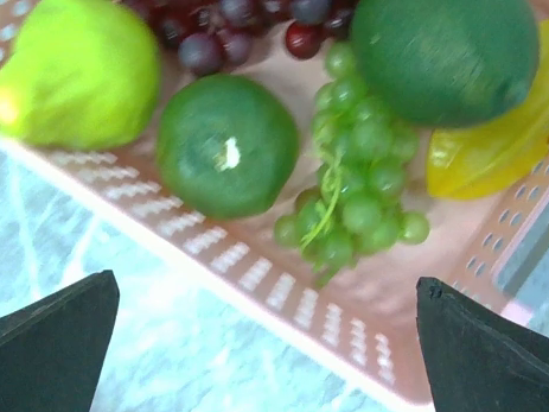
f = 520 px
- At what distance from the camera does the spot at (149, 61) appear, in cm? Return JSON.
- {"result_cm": 24.5}
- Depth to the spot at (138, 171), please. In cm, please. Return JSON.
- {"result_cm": 28.5}
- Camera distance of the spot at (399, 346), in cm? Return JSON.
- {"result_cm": 26.7}
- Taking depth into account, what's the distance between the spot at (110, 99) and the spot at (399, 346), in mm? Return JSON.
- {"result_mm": 187}
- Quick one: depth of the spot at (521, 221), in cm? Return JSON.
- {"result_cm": 23.4}
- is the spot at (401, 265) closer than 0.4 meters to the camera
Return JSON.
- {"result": true}
